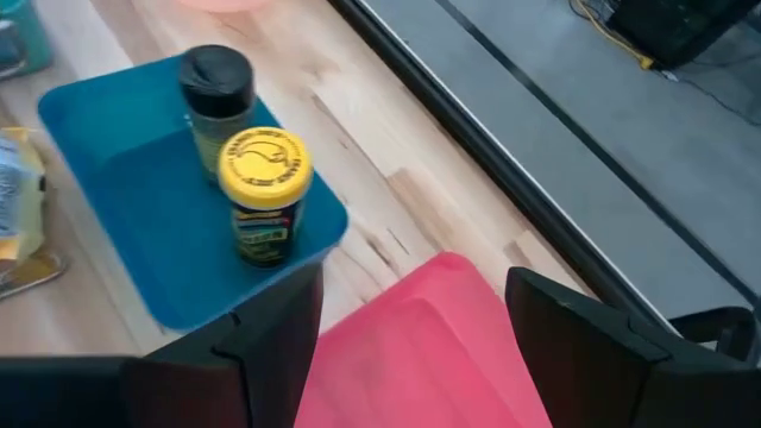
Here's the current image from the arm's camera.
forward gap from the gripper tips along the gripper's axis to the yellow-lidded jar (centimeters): 10
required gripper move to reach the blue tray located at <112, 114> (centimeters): left 21; up 3; forward 19
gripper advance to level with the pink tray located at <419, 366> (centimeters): 14
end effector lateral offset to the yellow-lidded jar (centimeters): left 7
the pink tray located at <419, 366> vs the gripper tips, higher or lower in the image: lower
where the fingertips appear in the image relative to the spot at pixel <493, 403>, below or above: above
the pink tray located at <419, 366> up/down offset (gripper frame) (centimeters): down 15
